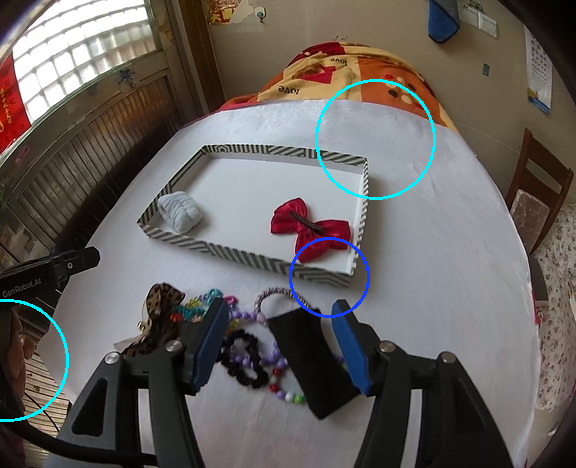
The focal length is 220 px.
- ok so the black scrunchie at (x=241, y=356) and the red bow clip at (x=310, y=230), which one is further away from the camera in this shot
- The red bow clip
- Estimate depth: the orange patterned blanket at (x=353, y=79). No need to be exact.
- About 0.43m
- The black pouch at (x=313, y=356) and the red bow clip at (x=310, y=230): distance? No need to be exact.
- About 0.16m
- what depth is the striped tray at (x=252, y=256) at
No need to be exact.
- About 0.25m
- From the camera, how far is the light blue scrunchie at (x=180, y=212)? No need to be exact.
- About 0.30m
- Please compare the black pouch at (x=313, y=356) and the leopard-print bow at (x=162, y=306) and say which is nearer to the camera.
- The black pouch
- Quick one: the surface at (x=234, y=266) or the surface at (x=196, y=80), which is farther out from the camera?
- The surface at (x=196, y=80)
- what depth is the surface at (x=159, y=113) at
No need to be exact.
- About 0.55m
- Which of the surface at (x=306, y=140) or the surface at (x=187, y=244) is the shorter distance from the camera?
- The surface at (x=187, y=244)
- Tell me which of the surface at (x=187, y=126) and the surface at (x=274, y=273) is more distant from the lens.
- The surface at (x=187, y=126)
